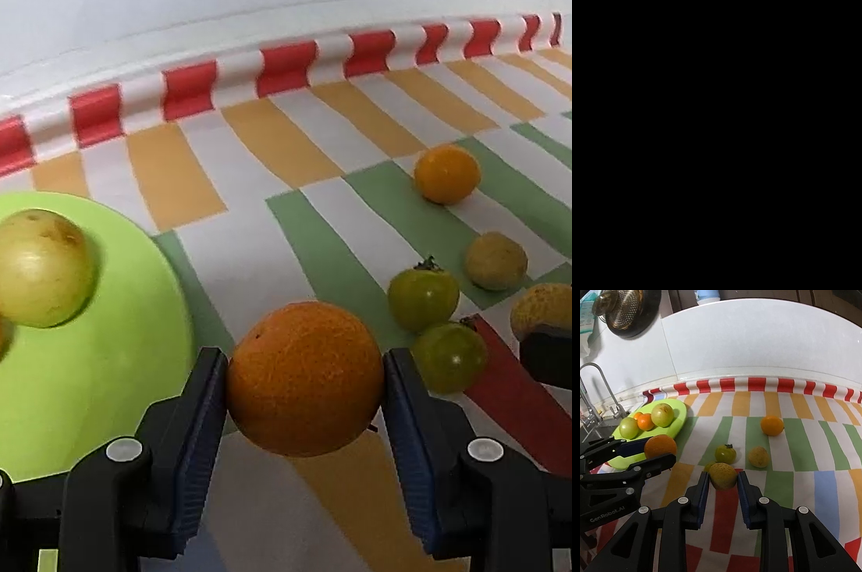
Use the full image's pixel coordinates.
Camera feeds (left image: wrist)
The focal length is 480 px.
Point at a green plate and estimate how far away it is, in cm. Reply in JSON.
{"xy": [60, 411], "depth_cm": 16.0}
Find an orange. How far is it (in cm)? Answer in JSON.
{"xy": [446, 175], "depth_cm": 24.5}
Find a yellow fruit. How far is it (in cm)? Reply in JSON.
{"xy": [497, 260], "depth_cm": 20.2}
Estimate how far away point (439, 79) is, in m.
0.380
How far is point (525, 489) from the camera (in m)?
0.066
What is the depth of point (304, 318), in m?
0.114
